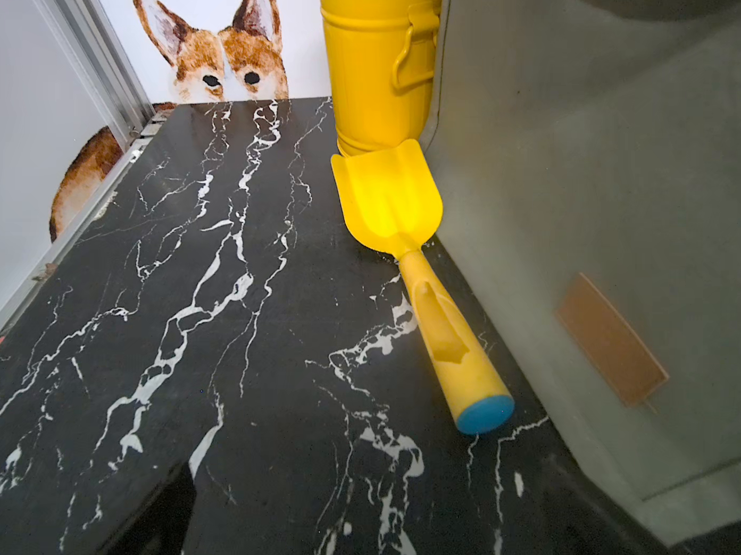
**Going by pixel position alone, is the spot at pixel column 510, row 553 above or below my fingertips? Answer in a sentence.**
In the 2D image, the spot at pixel column 510, row 553 is below the fingertips.

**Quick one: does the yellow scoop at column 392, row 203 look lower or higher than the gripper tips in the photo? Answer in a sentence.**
The yellow scoop at column 392, row 203 is higher in the photo.

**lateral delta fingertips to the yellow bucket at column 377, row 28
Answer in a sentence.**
The lateral move that lines the hand up with the yellow bucket at column 377, row 28 is 0.6 cm to the right.

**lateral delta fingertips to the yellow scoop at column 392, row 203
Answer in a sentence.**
The lateral move that lines the hand up with the yellow scoop at column 392, row 203 is 1.6 cm to the right.

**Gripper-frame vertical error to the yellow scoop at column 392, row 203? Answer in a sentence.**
To bring the jaws onto the yellow scoop at column 392, row 203 vertically in the wrist view, the gripper should travel 1.8 cm up.

